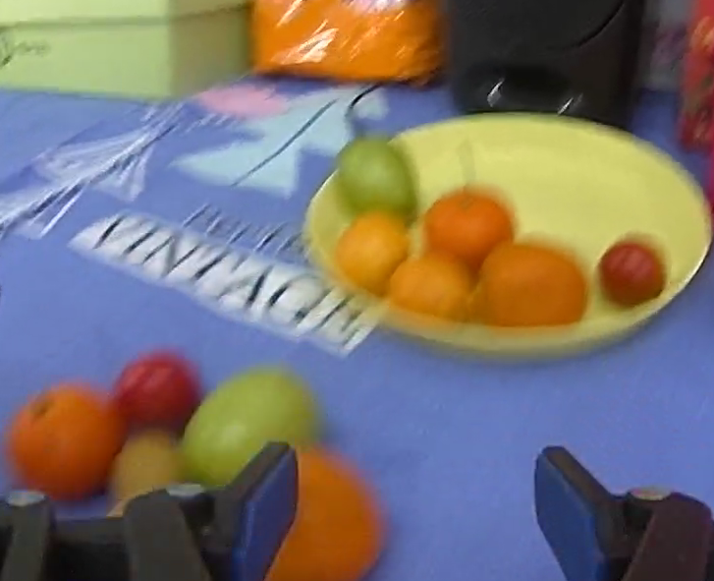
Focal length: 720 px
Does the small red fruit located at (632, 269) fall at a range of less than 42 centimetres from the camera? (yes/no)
yes

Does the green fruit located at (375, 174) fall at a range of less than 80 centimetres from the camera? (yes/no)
yes

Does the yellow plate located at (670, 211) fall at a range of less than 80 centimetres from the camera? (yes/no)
yes

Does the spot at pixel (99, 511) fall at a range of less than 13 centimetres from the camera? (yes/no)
no

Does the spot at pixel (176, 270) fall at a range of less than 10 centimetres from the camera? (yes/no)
no

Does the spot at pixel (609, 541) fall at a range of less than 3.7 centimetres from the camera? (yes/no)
no

